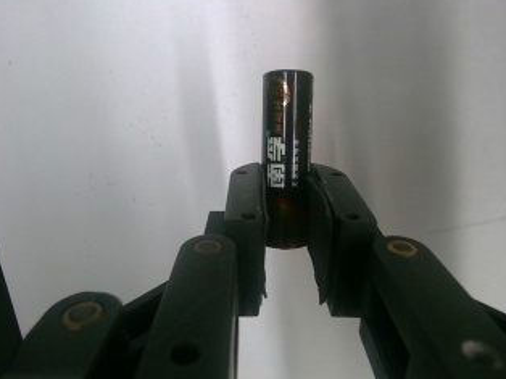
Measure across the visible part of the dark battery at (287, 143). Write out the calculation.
Physical size ≈ 4.6 cm
Edge pixels: (287, 70), (287, 247)
Size in the image = 247 − 70 = 177 px
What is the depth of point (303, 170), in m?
0.091
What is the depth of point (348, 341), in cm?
18.6
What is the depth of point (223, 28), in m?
0.156
